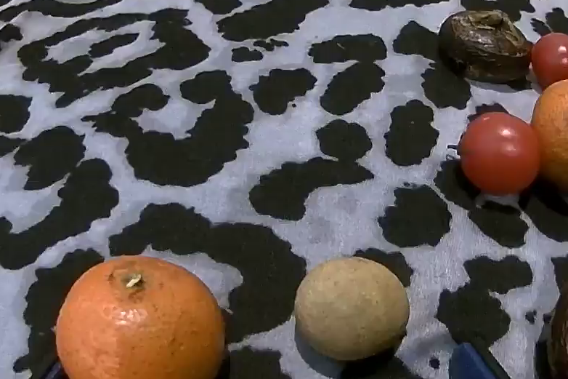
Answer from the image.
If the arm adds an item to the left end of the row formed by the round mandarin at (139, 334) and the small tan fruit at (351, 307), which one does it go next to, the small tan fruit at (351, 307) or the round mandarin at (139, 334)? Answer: the round mandarin
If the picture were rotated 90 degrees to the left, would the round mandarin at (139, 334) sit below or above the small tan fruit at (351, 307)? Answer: below
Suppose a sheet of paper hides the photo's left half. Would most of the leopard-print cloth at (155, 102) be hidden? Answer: yes
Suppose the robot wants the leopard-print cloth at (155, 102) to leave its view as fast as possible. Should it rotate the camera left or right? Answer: right
